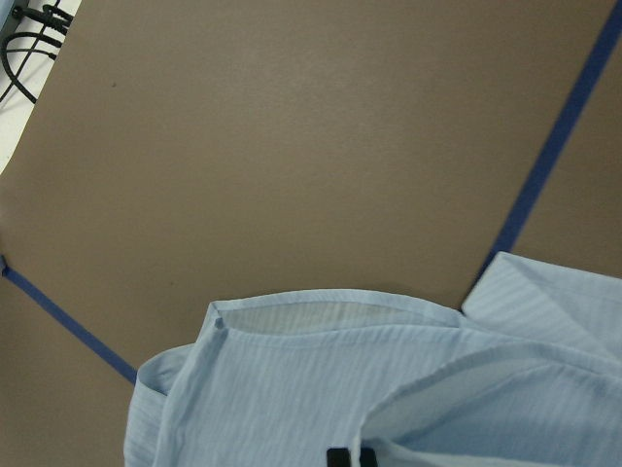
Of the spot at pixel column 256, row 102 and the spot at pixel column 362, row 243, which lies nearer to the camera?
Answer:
Pretty sure it's the spot at pixel column 362, row 243.
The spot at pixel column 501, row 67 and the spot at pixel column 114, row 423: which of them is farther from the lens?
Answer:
the spot at pixel column 114, row 423
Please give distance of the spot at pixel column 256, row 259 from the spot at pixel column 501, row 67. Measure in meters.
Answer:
Around 0.192 m.
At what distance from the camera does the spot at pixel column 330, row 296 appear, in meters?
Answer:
0.281 m, roughly.
